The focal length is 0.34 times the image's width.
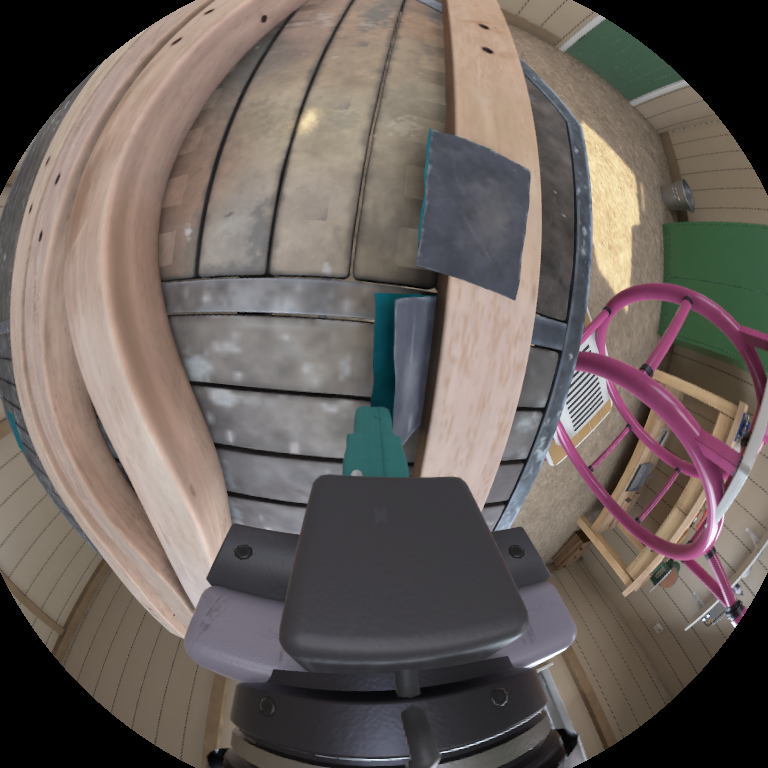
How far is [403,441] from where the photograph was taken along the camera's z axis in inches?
7.79

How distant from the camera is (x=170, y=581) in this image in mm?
223

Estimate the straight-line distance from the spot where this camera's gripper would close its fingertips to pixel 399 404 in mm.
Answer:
20

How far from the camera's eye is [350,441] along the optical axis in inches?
4.73

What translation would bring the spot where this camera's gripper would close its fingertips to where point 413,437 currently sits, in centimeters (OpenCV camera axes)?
(3.6, 2.8, 7.3)

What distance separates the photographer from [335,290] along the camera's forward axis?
19.2 cm

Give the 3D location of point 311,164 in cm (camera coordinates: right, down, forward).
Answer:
(-6.0, -18.2, 15.3)

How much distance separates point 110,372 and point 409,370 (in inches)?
9.27

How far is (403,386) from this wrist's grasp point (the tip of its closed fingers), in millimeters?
29

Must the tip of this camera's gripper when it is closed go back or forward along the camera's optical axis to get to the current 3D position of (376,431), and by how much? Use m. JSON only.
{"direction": "back", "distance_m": 0.034}

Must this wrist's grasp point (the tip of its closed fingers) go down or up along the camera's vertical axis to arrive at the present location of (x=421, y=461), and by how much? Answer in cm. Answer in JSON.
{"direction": "down", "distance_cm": 4.7}

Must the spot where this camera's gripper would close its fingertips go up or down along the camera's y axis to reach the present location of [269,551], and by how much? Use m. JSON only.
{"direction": "down", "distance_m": 0.017}

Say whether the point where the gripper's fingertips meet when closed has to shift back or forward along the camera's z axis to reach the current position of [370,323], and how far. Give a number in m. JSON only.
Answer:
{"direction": "forward", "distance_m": 0.037}

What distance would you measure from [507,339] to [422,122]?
21.4 cm

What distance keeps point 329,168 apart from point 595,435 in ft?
6.227

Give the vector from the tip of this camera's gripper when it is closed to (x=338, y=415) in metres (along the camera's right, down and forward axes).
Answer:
(-0.033, 0.006, 0.058)

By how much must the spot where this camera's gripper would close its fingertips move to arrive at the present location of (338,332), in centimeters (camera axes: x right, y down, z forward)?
(-2.9, -6.4, 3.6)

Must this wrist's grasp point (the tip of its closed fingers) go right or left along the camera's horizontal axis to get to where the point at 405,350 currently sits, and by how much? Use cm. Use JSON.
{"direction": "right", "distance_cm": 2.2}

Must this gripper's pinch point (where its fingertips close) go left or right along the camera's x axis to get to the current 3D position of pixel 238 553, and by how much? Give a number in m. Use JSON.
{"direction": "left", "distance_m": 0.026}

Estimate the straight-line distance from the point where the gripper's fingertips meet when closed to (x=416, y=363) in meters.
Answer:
0.055
